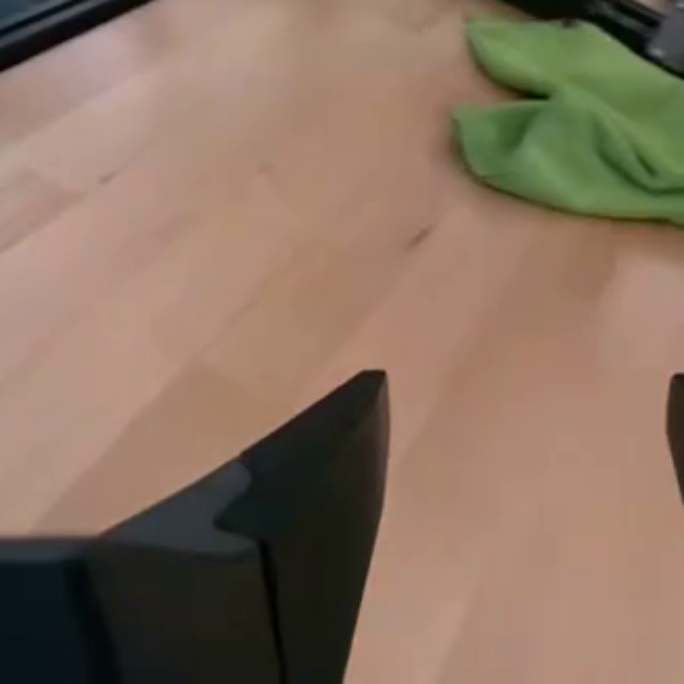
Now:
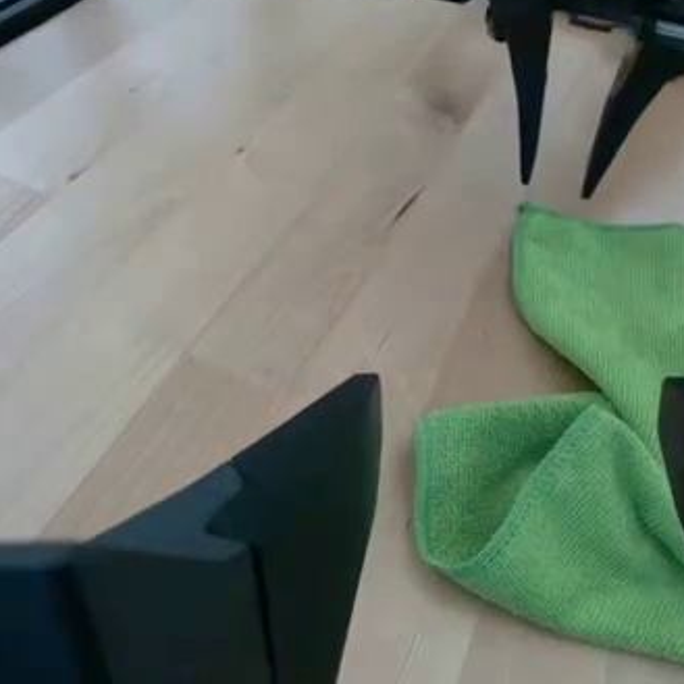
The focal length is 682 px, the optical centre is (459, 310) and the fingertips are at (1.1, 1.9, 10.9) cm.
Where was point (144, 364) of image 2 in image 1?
[157, 363]
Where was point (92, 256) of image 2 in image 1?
[116, 256]
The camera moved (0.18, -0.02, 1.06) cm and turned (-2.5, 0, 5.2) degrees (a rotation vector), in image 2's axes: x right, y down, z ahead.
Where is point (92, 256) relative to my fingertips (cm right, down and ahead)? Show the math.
Match in image 1: (116, 256)
Lens distortion: small
With the camera's turn undone = (116, 256) rotated by (2.5, 0, -5.2) degrees = (110, 257)
Shift in x = 110 − 92 = 18 px
Pixels from centre = 110 − 459 = -349 px
Depth = (focal length × move right − pixels from centre × move ahead) ÷ shift = (682 × 0.18 − (-349) × 1.06) ÷ 18 = (122.76 − (-369.94)) ÷ 18 = 492.7 ÷ 18 = 27.4 cm
Right of the camera ≈ -14.9 cm
Down from the camera ≈ -2.2 cm
From the fingertips = (right, down, depth) − fingertips = (-14.9, -2.2, 27.4) − (1.1, 1.9, 10.9) = (-16.0, -4.1, 16.5) cm
Between the fingers? no
